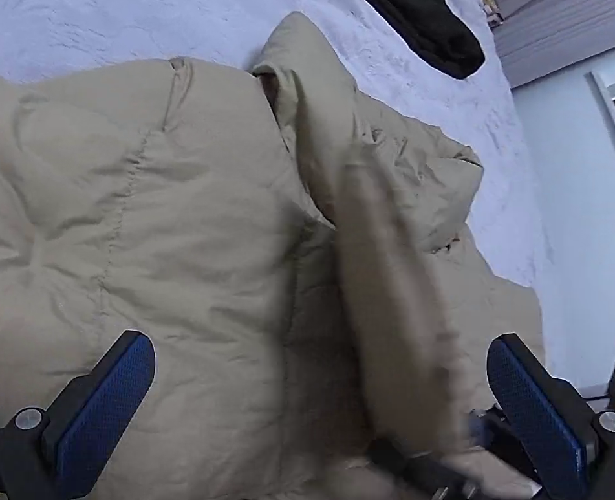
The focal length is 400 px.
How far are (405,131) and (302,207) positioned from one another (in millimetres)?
141

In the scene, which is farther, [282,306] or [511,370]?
[282,306]

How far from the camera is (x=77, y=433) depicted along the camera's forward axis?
68 mm

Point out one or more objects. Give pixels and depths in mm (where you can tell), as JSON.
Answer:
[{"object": "folded sleeve", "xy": [398, 270]}, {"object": "beige puffer jacket", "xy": [87, 231], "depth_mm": 135}]

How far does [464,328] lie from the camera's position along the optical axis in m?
0.32

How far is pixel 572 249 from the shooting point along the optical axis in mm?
1248

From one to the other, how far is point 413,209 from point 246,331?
0.581ft

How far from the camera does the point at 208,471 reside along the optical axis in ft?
0.49

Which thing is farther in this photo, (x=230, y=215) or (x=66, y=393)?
(x=230, y=215)

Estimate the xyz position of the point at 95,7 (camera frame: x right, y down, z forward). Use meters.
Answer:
(-0.133, -0.146, 0.188)

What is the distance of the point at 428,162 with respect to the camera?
31.2 centimetres

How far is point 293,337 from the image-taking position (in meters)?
0.20

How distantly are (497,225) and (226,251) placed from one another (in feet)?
1.67

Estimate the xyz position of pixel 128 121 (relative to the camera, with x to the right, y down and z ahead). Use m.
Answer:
(-0.083, -0.057, 0.164)

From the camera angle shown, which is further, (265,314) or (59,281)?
(265,314)

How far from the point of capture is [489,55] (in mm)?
906

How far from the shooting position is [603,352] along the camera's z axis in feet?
3.55

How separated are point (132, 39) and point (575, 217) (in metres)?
1.54
